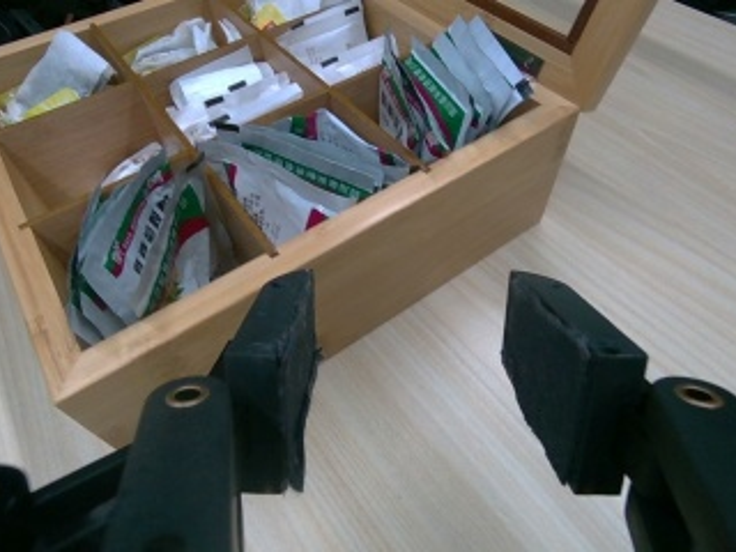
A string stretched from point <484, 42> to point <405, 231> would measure 10.1 cm.
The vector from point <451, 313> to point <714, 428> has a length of 18.7 cm.
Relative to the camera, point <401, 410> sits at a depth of 21.7 cm.
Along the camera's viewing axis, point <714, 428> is 6.0 cm out.
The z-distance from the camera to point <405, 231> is 20.0 cm.
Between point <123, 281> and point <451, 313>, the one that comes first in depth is point <123, 281>.
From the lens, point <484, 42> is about 22.8 cm away.
